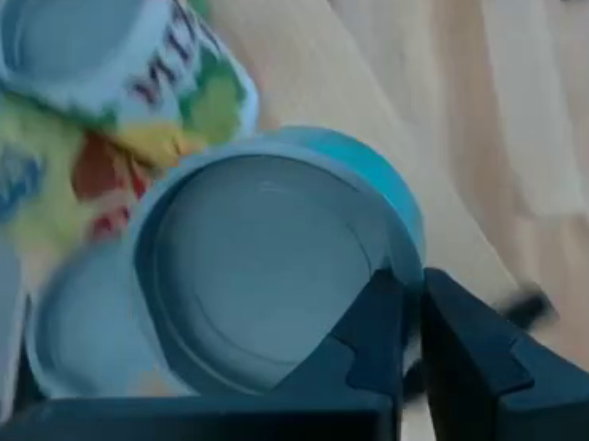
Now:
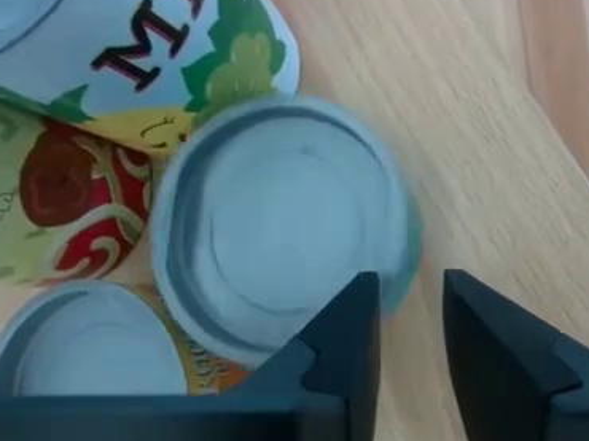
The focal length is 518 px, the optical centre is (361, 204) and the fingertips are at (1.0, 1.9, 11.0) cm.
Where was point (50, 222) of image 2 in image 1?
[85, 199]
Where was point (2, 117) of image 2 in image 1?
[64, 127]
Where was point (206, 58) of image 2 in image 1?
[192, 93]
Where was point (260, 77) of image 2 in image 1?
[229, 111]
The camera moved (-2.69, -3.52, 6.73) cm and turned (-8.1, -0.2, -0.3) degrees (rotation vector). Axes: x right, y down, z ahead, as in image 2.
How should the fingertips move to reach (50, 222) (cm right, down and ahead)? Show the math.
Same point in image 1: (85, 199)
Lens distortion: small
Corrected for the turn = (85, 199) rotated by (8.1, 0.2, 0.3) degrees = (84, 124)
Shift in y = 124 - 222 = -98 px
Pixels from centre = 124 - 204 = -80 px
Depth = (focal length * move down - pixels from centre * move ahead) / shift = (518 * (-3.52) - (-80) * 6.73) / (-98) = (-1823.36 - (-538.4)) / (-98) = -1284.96 / (-98) = 13.1 cm
Right of the camera = (x - centre x) * depth / focal length = (50 - 361) * 13.1 / 518 = -7.9 cm
Down from the camera = (y - centre y) * depth / focal length = (222 - 204) * 13.1 / 518 = 0.5 cm
From the fingertips = (right, down, depth) - fingertips = (-7.9, 0.5, 13.1) - (1.0, 1.9, 11.0) = (-8.9, -1.4, 2.1) cm
Between the fingers? no
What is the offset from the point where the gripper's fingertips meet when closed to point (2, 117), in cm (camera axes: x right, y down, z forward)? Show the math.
Same point in image 1: (64, 127)
Lens distortion: small
Corrected for the turn = (64, 127) rotated by (8.1, 0.2, 0.3) degrees = (58, 49)
Shift in y = 49 - 117 = -68 px
Pixels from centre = 49 - 204 = -155 px
Depth = (focal length * move down - pixels from centre * move ahead) / shift = (518 * (-3.52) - (-155) * 6.73) / (-68) = (-1823.36 - (-1043.15)) / (-68) = -780.21 / (-68) = 11.5 cm
Right of the camera = (x - centre x) * depth / focal length = (2 - 361) * 11.5 / 518 = -8.0 cm
Down from the camera = (y - centre y) * depth / focal length = (117 - 204) * 11.5 / 518 = -1.9 cm
From the fingertips = (right, down, depth) - fingertips = (-8.0, -1.9, 11.5) - (1.0, 1.9, 11.0) = (-9.0, -3.8, 0.5) cm
Between the fingers? no
